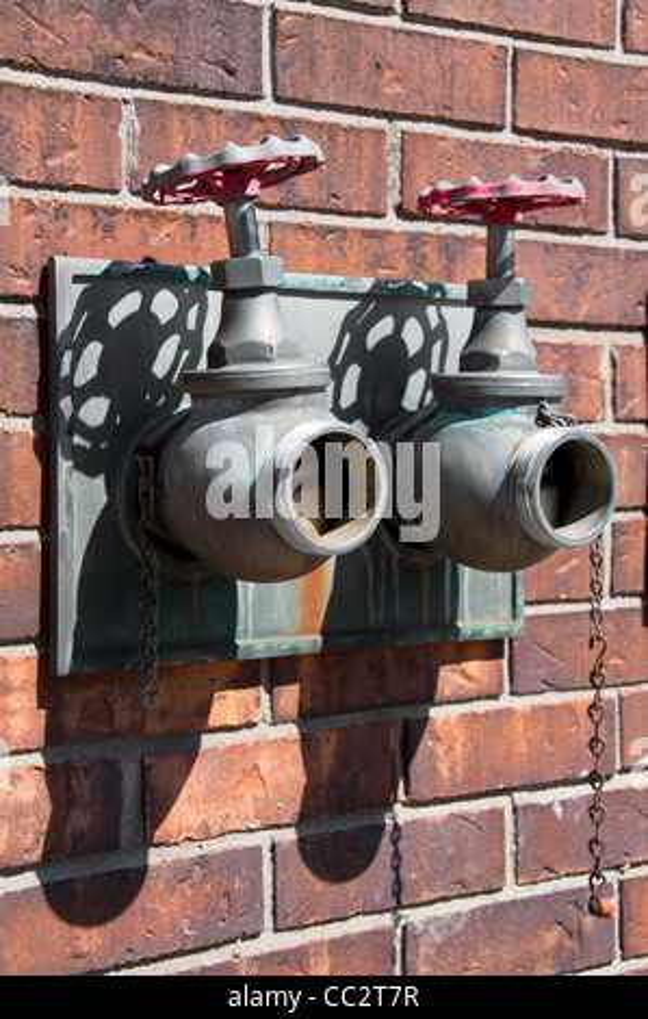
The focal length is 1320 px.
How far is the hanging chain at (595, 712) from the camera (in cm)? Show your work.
Endpoints: (597, 539), (602, 919)
Actual span ≈ 35.3 cm
Span in the image = √((602 - 597)² + (919 - 539)²) = 380 px
Depth = focal length × actual span / span in the image = 1320 × 35.3 / 380 = 122.6 cm
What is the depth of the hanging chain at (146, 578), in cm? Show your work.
Endpoints: (146, 453), (151, 702)
Actual span ≈ 20.3 cm
Span in the image = √((151 - 146)² + (702 - 453)²) = 249 px
Depth = focal length × actual span / span in the image = 1320 × 20.3 / 249 = 107.6 cm
